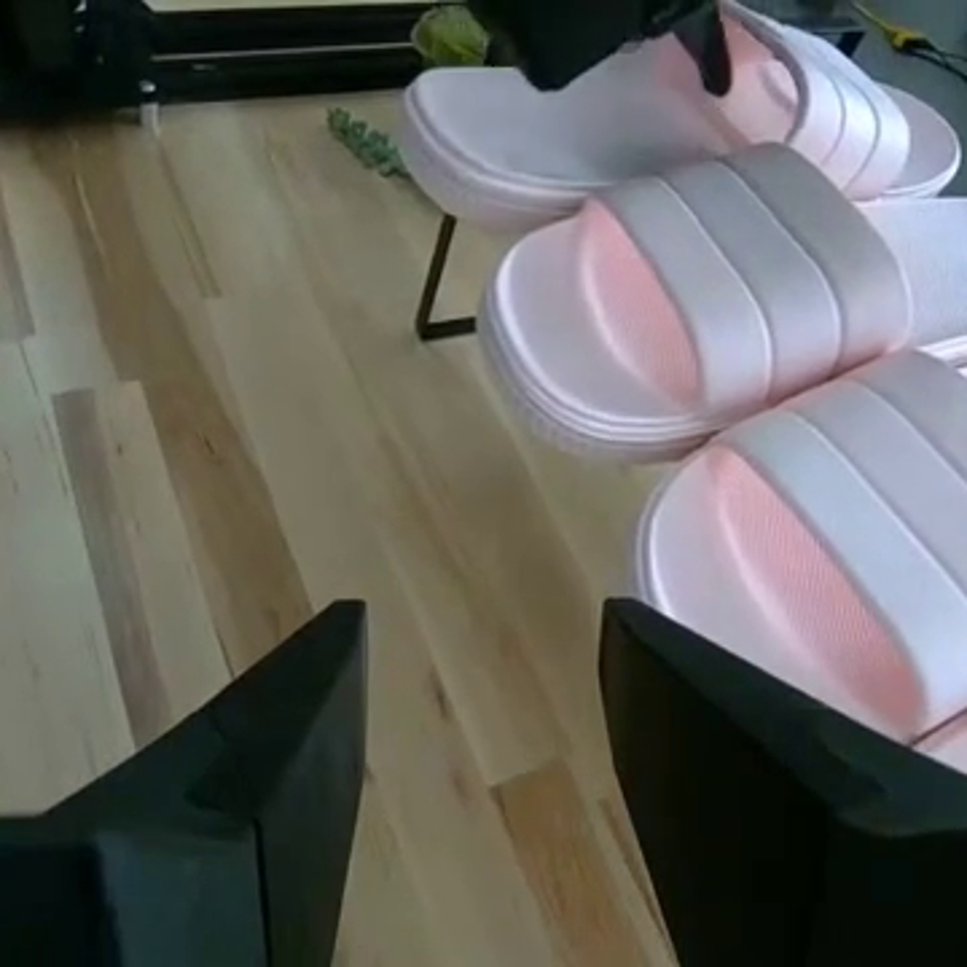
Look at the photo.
### Locate any slides with one point. Don't guess: give 'absent' if it isn't shown.
801,269

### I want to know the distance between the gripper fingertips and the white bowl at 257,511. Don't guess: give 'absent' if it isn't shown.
absent

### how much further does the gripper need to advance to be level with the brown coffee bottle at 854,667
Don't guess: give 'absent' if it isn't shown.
absent

